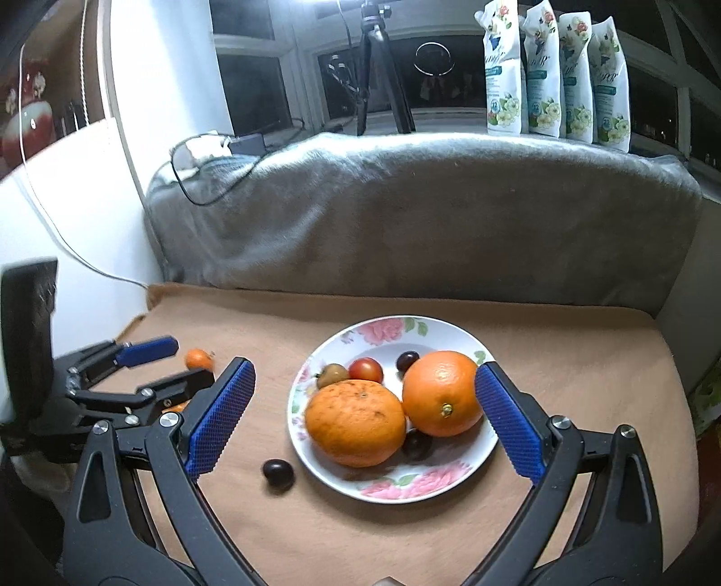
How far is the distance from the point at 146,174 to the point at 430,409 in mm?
587

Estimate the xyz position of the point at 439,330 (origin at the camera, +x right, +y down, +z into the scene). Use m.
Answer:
(0.073, 0.043, 0.259)

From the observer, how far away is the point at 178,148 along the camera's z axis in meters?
0.301

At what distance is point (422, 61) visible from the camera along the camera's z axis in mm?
1165

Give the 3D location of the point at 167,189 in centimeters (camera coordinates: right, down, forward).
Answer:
(-33.6, -16.3, 37.0)

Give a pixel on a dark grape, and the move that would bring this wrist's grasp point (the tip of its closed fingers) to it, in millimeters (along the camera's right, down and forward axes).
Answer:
(278, 471), offset (-67, 108, 44)

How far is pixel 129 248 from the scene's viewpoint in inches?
14.93

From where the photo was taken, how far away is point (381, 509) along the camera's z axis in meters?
0.154

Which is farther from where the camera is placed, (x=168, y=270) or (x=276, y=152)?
(x=168, y=270)

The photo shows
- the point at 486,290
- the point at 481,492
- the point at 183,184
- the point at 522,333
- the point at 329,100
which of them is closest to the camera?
the point at 481,492

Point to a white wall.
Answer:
(68, 217)

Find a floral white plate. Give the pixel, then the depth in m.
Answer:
[451, 327], 0.253 m

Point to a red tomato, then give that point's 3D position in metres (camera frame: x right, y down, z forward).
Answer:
(366, 370), at (0.003, 0.074, 0.233)

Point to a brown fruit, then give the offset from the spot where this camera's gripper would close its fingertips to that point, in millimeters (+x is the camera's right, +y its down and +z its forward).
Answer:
(332, 375), offset (-26, 39, 93)

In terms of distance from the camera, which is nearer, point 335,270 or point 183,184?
point 335,270

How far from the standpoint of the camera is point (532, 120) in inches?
11.92

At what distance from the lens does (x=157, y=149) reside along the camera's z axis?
391mm

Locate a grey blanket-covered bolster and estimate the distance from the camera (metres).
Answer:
[428, 217], 0.248 metres

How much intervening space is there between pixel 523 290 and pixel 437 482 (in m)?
0.213

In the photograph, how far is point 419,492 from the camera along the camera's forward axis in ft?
0.468

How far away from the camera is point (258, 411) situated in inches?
9.52

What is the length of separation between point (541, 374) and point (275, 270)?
1.033 feet
